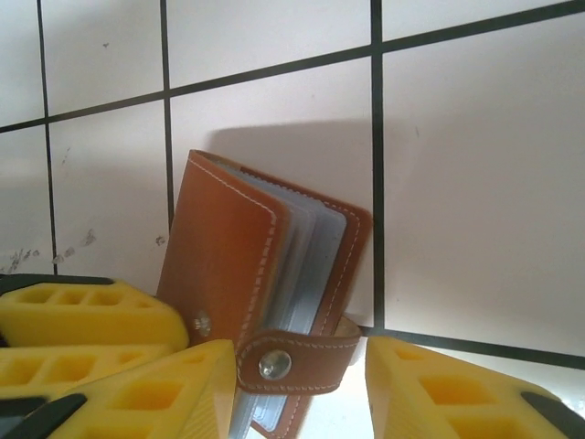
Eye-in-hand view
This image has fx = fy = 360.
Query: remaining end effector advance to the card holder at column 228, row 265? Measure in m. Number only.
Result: 0.026
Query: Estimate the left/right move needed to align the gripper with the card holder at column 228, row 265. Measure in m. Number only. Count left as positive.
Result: 0.022
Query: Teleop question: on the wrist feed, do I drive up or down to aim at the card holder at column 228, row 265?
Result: up
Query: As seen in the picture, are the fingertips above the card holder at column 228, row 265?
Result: no
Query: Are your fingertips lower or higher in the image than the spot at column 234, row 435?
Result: higher
